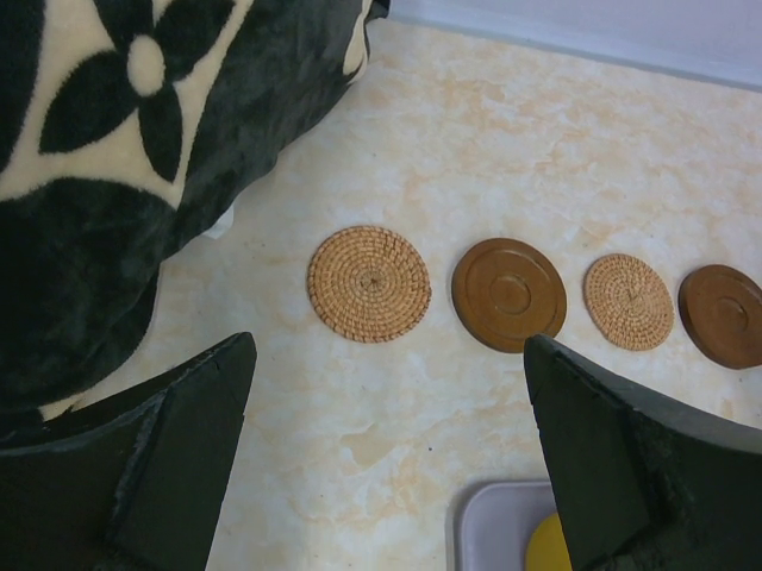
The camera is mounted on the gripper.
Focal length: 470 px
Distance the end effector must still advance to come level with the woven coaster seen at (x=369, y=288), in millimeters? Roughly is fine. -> 175
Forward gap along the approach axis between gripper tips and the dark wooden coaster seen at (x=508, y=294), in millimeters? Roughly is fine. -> 188
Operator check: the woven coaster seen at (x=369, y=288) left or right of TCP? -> left
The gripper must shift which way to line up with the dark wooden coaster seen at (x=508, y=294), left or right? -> right
